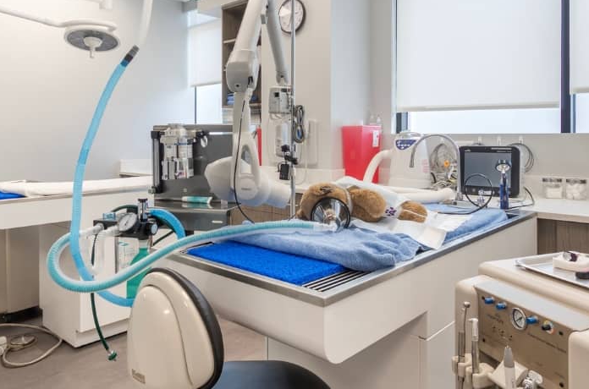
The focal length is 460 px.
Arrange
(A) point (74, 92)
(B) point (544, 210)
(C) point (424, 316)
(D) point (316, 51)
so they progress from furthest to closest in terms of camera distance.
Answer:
(A) point (74, 92), (D) point (316, 51), (B) point (544, 210), (C) point (424, 316)

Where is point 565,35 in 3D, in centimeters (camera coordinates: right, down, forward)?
(157, -92, 252)

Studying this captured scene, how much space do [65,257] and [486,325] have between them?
2.11 m

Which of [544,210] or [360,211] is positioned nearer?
[360,211]

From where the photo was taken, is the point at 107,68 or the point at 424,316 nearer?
the point at 424,316

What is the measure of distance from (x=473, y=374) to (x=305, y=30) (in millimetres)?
2745

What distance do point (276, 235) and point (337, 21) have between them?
2283 millimetres

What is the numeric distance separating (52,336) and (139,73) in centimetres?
255

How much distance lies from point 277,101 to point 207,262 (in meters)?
0.52

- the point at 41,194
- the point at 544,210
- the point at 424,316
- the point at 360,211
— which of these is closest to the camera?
the point at 424,316

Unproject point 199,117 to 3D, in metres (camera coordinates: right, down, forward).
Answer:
(-1.04, -0.86, 5.01)

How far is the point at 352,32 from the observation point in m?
3.20

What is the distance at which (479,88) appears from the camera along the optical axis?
114 inches

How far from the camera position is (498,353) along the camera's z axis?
902 millimetres

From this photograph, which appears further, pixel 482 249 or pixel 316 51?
pixel 316 51

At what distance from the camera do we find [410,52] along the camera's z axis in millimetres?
3188

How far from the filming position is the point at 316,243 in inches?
43.4

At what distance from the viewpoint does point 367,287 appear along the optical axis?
3.28ft

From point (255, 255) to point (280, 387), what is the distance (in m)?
0.34

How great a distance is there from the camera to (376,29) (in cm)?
333

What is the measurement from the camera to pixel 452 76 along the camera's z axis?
118 inches

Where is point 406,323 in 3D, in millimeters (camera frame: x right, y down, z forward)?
(284, 317, 1174)

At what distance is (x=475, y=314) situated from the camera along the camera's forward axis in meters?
0.97
